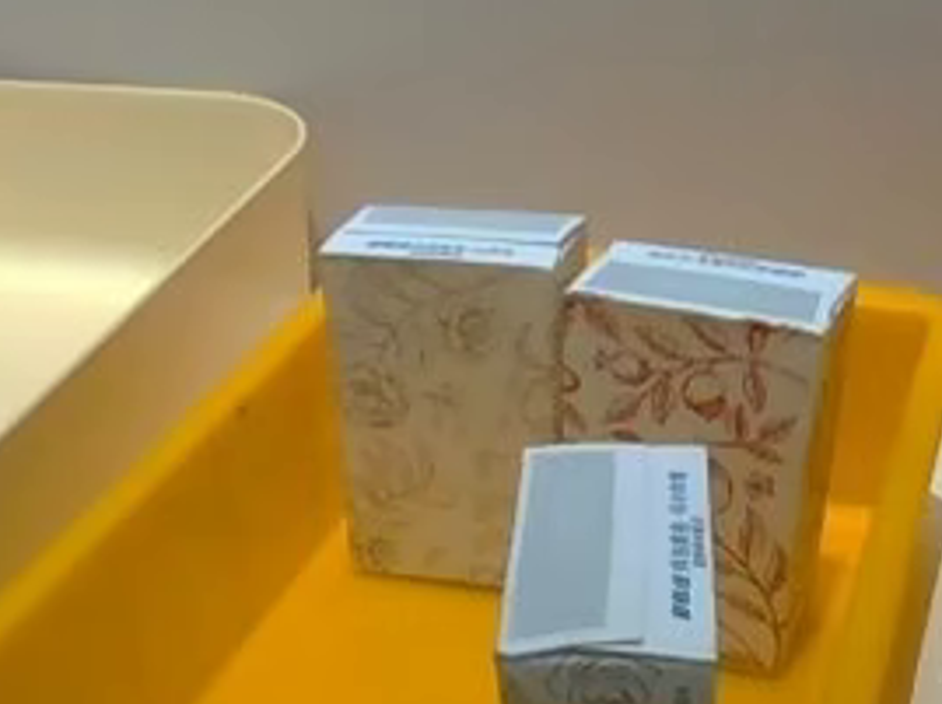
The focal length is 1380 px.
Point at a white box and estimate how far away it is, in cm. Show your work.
Position in the image: (611, 586)
Opposite edges: (502, 698), (712, 698)
Size in the image = 712 − 502 = 210 px
True size ≈ 3.4 cm
Depth = focal length × true size / size in the image = 1380 × 3.4 / 210 = 22.3 cm
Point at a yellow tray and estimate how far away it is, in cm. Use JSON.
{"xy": [197, 614], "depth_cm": 35.3}
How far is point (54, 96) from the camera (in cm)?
54.1
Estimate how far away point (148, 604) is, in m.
0.331
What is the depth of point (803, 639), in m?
0.365
